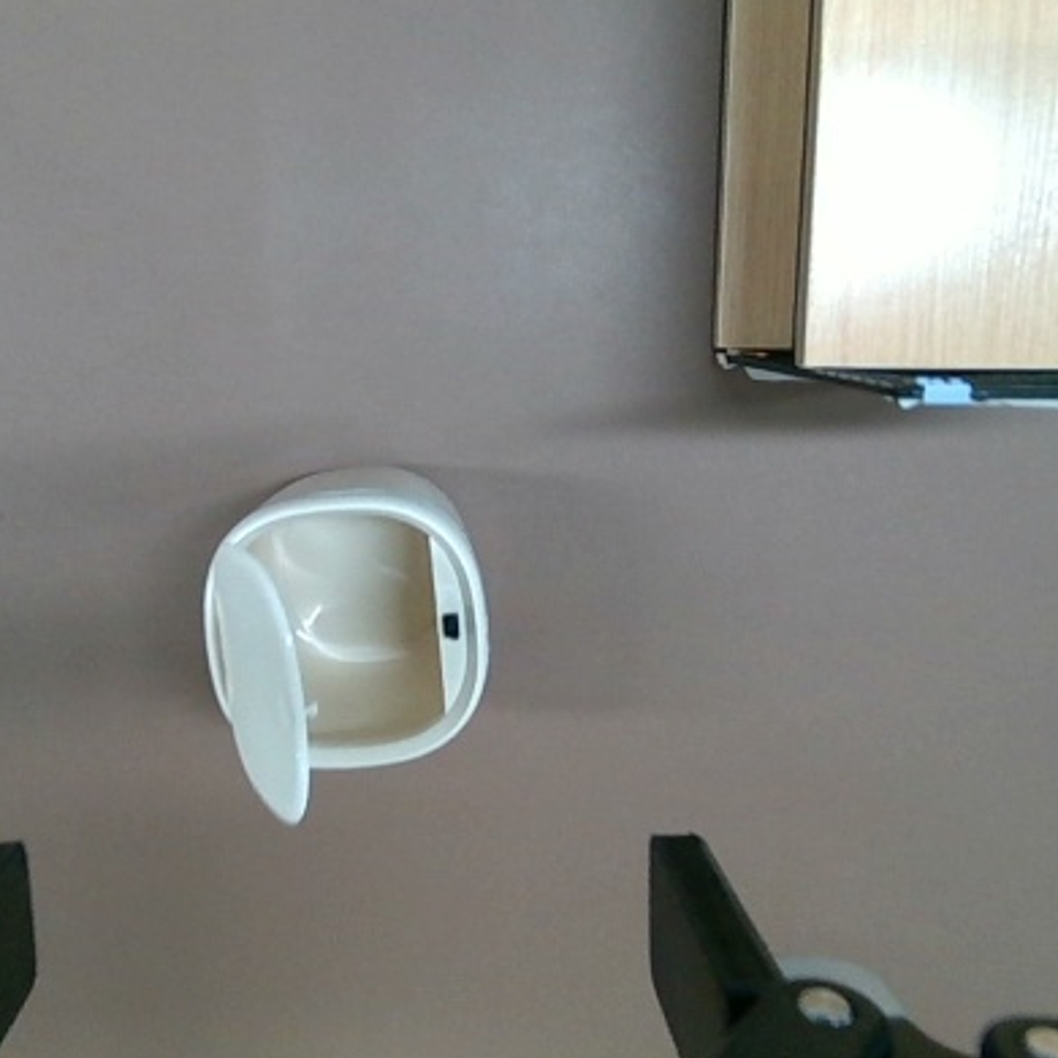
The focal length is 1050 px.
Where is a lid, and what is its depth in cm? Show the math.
Location: (261, 668)
Endpoints: (243, 549), (285, 820)
Size in the image = √((285 − 243)² + (820 − 549)²) = 274 px
True size ≈ 12.4 cm
Depth = focal length × true size / size in the image = 1050 × 12.4 / 274 = 47.5 cm
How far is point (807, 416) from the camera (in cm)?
60.6
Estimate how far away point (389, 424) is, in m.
0.615
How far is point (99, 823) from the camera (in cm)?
66.0
